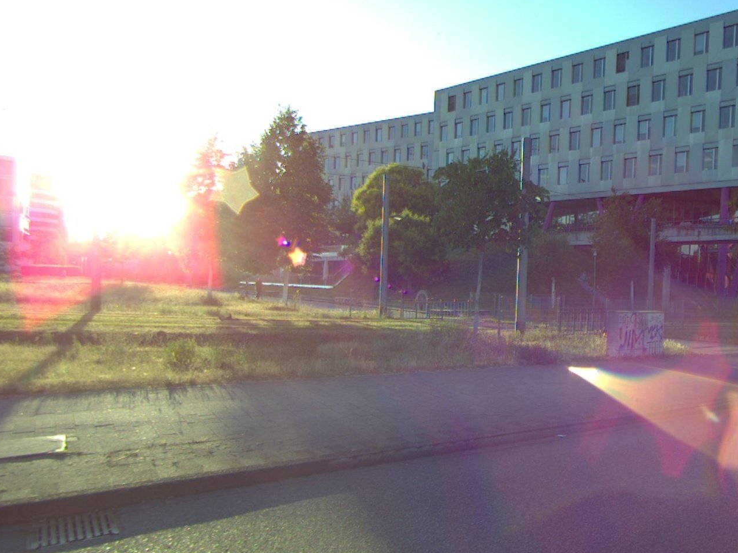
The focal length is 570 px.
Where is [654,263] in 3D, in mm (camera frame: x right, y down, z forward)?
(20405, -923, 39035)

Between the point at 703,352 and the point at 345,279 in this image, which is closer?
the point at 703,352

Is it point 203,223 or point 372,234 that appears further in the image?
point 372,234

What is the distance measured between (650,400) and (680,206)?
202 feet

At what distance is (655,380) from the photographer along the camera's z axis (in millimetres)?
8970

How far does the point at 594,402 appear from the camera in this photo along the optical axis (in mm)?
7195

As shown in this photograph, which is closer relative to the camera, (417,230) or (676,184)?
(417,230)

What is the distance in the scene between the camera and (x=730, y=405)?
301 inches

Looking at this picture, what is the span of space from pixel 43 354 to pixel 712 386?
11.5 m

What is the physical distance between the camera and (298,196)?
29824 mm

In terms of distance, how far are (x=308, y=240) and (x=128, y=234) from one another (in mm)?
58641

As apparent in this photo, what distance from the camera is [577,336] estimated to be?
620 inches

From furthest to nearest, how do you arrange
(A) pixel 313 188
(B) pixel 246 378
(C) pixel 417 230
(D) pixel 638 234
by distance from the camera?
(C) pixel 417 230 > (D) pixel 638 234 > (A) pixel 313 188 > (B) pixel 246 378

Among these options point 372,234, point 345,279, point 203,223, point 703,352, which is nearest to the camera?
point 703,352

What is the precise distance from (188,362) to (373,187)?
2187 inches

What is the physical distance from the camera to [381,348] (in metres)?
12.5

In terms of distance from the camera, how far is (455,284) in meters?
41.8

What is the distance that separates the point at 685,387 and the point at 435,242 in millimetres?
35035

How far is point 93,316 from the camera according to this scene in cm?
1841

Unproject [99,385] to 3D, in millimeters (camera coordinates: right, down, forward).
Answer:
(-3283, 1298, 7464)

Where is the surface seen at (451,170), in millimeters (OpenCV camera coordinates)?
(1874, -2274, 12765)

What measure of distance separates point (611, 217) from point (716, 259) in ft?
72.7

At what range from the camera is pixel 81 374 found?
8.03m
